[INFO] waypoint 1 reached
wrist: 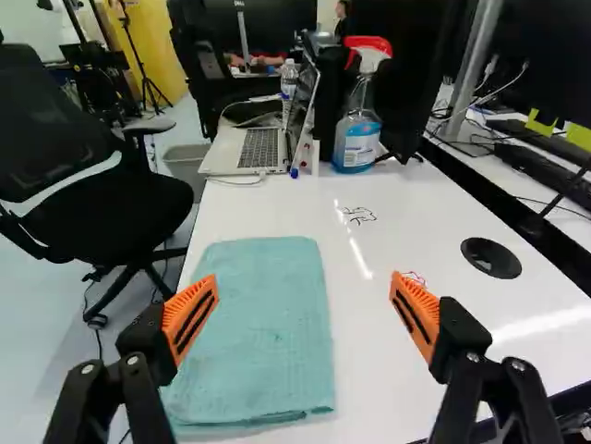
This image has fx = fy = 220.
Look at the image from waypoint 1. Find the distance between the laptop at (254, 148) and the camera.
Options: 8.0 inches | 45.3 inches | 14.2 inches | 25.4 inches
25.4 inches
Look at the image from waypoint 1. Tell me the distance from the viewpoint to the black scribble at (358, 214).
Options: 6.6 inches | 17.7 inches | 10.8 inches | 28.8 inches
17.7 inches
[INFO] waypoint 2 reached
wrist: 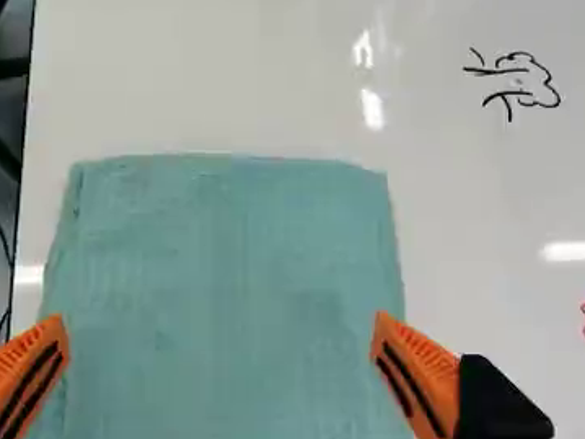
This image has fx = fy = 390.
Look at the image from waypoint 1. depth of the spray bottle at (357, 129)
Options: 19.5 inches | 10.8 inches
19.5 inches
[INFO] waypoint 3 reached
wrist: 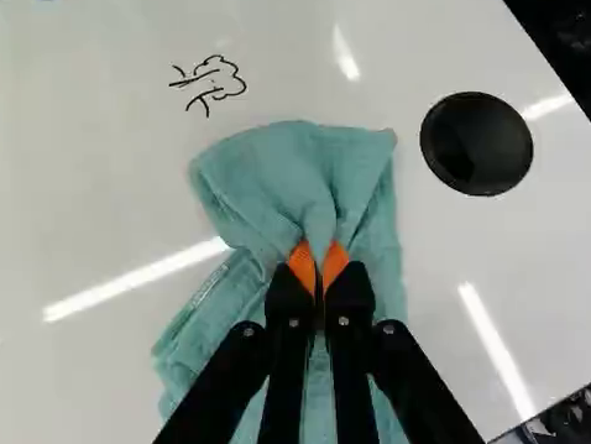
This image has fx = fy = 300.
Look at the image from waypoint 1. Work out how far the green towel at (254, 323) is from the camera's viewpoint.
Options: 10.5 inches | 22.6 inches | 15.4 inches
10.5 inches
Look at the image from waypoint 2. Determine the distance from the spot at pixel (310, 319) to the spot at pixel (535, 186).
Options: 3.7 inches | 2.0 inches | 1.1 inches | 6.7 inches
6.7 inches
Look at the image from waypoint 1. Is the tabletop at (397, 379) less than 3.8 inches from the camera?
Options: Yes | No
No
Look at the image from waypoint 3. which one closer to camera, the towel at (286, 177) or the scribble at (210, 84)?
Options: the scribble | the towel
the towel
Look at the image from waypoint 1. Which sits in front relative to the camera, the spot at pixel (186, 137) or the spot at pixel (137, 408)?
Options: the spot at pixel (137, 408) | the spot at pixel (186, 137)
the spot at pixel (137, 408)
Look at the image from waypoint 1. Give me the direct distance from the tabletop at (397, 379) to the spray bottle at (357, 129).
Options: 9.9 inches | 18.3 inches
18.3 inches
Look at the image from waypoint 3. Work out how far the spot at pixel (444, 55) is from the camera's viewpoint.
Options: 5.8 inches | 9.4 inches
9.4 inches
